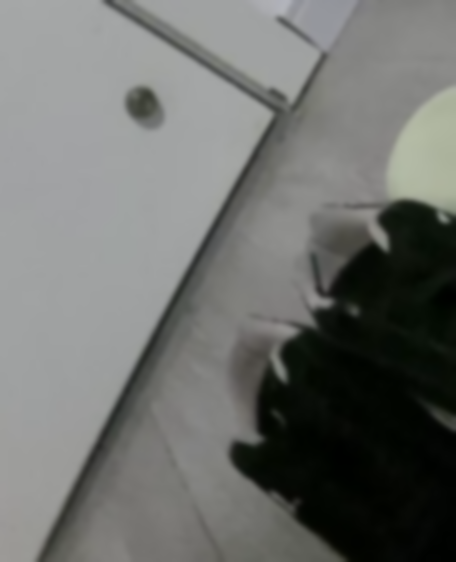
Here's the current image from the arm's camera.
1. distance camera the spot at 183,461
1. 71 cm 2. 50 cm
2. 50 cm
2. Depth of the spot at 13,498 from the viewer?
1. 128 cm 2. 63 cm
2. 63 cm
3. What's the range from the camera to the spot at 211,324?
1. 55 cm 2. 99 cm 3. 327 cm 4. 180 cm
1. 55 cm
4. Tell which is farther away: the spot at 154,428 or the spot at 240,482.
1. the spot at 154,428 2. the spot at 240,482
1. the spot at 154,428
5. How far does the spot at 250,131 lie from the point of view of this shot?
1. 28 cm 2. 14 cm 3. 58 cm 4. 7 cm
3. 58 cm
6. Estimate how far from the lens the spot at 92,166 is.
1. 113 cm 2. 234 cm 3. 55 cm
3. 55 cm
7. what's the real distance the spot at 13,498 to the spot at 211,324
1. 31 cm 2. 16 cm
1. 31 cm
